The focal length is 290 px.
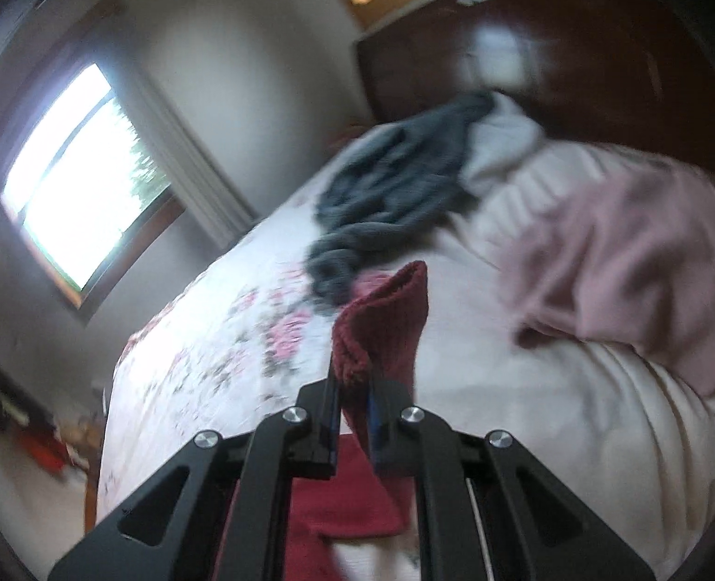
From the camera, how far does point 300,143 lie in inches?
63.89

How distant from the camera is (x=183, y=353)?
876 mm

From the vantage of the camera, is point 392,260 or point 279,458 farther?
point 392,260

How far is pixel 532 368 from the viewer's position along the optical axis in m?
0.304

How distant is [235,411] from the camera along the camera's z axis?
21.65 inches

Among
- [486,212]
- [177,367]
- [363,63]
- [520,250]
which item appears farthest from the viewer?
[363,63]

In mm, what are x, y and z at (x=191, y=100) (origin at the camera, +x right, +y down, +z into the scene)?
(-992, -1148, 1222)

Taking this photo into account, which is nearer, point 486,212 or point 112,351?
point 486,212

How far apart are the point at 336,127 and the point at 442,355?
1733mm

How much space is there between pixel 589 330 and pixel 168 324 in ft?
4.713

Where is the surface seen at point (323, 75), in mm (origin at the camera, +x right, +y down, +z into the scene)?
(-215, -1406, 1474)

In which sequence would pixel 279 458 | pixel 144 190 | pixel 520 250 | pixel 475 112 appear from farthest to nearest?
pixel 144 190 > pixel 475 112 > pixel 520 250 > pixel 279 458

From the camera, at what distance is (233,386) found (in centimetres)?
61.4

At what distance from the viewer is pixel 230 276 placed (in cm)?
105.1

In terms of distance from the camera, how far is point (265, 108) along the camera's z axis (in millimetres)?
1447

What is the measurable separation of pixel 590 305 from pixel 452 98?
2.691ft

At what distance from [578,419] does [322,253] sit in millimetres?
547

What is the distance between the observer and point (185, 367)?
0.816 meters

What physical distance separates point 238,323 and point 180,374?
30.1 centimetres

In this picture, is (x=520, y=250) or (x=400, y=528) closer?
(x=400, y=528)

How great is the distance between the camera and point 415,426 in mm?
75

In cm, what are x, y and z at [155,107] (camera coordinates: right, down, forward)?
(-118.1, -108.1, 110.7)

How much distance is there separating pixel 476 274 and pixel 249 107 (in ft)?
5.539
